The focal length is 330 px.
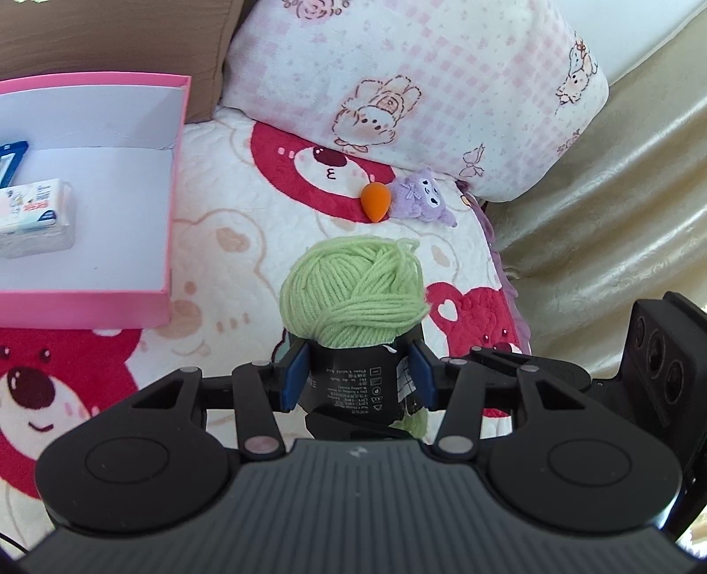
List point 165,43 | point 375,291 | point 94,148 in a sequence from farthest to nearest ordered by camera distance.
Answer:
1. point 94,148
2. point 165,43
3. point 375,291

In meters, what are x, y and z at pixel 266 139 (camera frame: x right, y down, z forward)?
(-0.116, -0.171, 0.392)

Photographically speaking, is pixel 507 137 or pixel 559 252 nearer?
pixel 507 137

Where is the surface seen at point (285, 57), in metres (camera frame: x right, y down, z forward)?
(-0.080, -0.242, 0.309)

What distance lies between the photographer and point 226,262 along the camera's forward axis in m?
0.311

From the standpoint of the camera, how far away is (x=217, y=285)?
0.299 metres

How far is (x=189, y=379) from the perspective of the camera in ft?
0.268

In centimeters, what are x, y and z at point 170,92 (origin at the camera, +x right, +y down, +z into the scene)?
(-17.3, -16.7, 23.8)

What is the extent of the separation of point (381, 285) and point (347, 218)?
28.0 centimetres

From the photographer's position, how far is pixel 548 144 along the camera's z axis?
0.520 m

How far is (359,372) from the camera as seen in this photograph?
13.2 centimetres

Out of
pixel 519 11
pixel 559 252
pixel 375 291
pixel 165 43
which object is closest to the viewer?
pixel 375 291

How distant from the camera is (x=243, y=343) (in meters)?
0.291

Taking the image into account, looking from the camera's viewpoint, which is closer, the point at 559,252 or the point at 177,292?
the point at 177,292

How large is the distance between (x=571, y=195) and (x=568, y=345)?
365mm

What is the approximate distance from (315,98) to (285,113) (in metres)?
0.044

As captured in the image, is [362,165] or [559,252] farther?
[559,252]

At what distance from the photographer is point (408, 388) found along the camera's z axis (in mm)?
135

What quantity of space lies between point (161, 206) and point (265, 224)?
4.60 inches

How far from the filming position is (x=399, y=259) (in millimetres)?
147

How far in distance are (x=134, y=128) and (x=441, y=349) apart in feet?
1.451

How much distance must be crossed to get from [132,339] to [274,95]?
31.0cm

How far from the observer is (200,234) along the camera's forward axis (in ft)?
1.006
